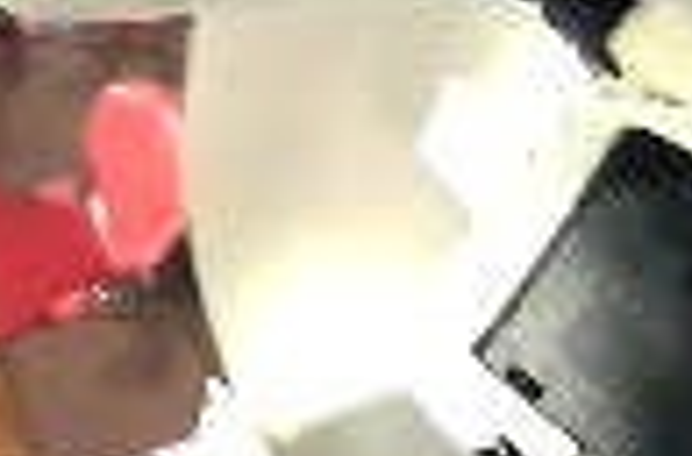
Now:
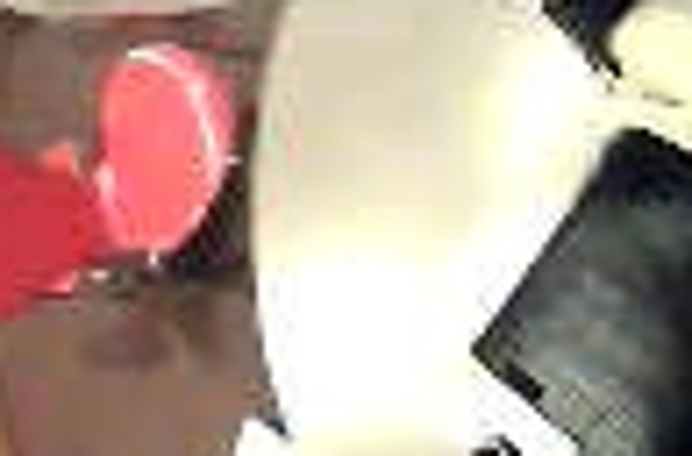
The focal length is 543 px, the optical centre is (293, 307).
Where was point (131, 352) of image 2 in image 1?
[142, 372]
